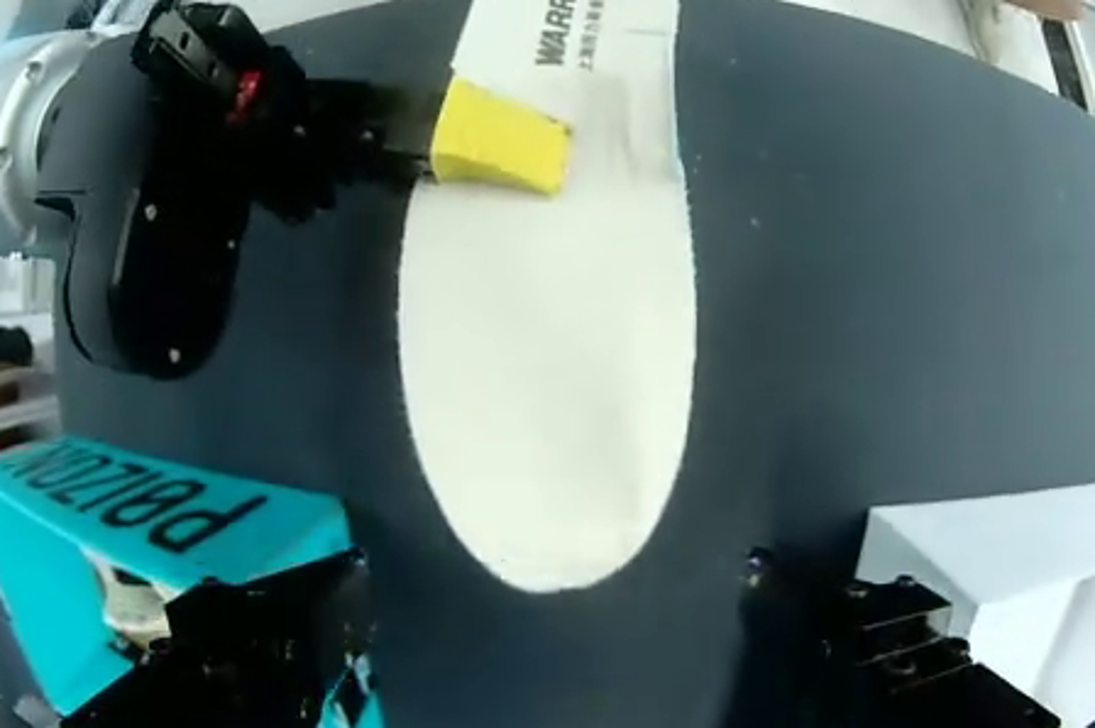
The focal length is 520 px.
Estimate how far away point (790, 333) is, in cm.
30.3
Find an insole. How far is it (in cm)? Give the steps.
Location: (553, 267)
Edge pixels: (402, 241), (690, 241)
Apparent span = 690 - 402 = 288 px
Real span ≈ 8.1 cm
Depth = focal length · real span / apparent span = 520 · 8.1 / 288 = 14.6 cm
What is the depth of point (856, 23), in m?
0.26
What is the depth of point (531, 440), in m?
0.14
